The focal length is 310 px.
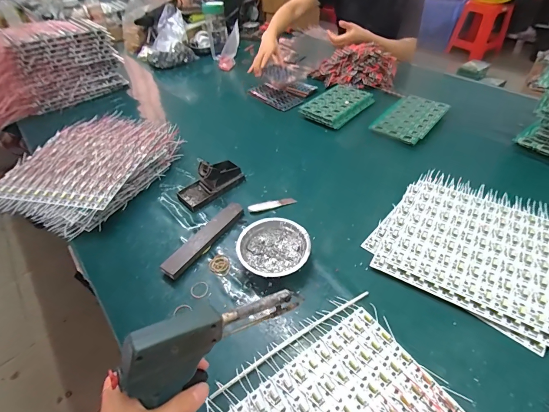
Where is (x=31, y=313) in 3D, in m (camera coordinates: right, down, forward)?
(-1.056, 0.465, 1.345)

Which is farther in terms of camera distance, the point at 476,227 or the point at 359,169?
the point at 359,169

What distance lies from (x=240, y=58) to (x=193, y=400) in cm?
135.4

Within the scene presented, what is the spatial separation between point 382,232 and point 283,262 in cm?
19.9

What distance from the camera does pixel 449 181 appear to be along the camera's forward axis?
67.1 centimetres

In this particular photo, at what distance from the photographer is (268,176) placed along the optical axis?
0.75 meters

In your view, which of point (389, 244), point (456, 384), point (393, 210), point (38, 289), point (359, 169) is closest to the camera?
point (456, 384)

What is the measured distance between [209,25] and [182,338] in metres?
1.25

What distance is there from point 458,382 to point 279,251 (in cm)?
32.6

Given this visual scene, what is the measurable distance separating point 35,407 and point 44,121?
992 mm

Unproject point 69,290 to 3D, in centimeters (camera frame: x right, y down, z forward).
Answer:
(-90.8, 37.3, 137.6)

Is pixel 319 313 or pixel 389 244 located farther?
pixel 389 244

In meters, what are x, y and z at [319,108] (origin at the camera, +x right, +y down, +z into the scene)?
(0.127, -0.277, 0.889)

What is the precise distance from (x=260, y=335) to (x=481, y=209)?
0.48 meters

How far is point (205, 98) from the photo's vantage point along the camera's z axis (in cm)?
139.9

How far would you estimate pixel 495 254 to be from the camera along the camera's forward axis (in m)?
0.53

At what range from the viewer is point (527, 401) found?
404 mm

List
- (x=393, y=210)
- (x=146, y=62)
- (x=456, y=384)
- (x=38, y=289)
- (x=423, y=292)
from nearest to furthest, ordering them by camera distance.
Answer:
(x=456, y=384) → (x=423, y=292) → (x=393, y=210) → (x=146, y=62) → (x=38, y=289)

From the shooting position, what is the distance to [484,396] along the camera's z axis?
409mm

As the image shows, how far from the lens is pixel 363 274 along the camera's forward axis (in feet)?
1.78

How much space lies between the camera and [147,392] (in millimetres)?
264

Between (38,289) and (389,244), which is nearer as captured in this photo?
(389,244)

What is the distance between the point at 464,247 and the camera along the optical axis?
1.795 feet
